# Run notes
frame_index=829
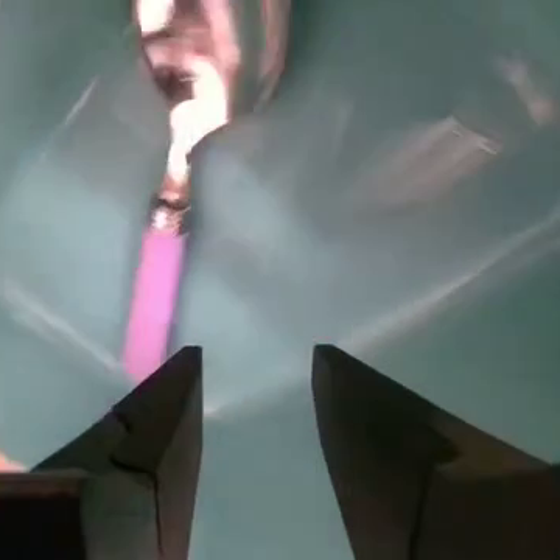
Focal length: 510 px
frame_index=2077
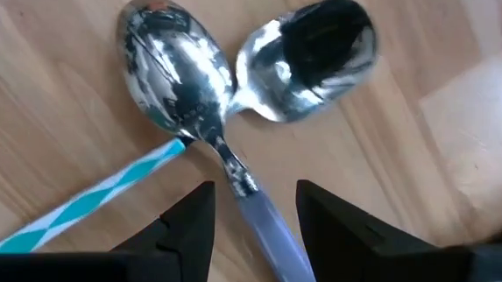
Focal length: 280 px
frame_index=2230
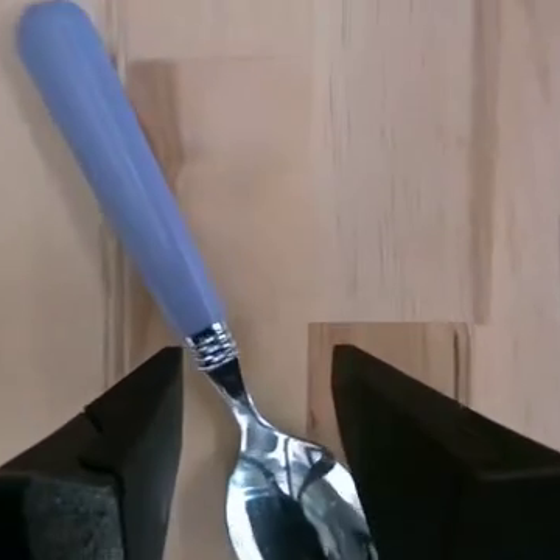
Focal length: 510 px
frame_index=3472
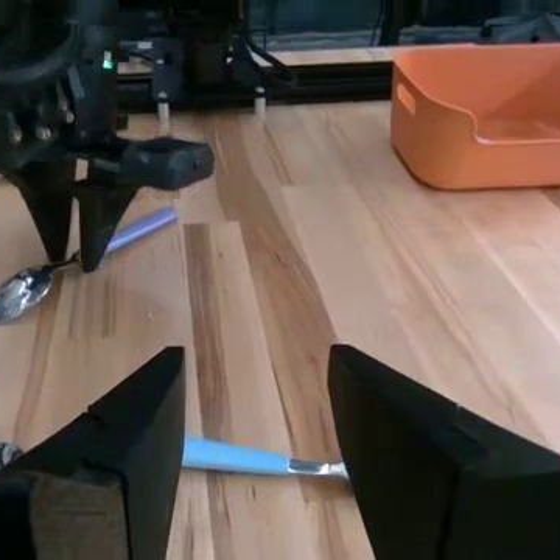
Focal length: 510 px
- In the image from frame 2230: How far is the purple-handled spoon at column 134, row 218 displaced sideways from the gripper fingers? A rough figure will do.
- Left: 28 mm.
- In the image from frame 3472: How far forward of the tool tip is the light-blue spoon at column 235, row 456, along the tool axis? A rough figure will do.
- 102 mm.
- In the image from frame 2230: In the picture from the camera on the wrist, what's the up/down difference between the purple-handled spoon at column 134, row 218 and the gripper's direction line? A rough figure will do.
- Up: 30 mm.
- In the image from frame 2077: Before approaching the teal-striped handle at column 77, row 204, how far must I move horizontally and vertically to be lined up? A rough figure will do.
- Left: 68 mm and down: 3 mm.
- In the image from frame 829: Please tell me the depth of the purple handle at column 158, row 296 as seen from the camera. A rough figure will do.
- 181 mm.
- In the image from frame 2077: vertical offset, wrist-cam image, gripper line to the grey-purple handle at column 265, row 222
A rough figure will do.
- Down: 16 mm.
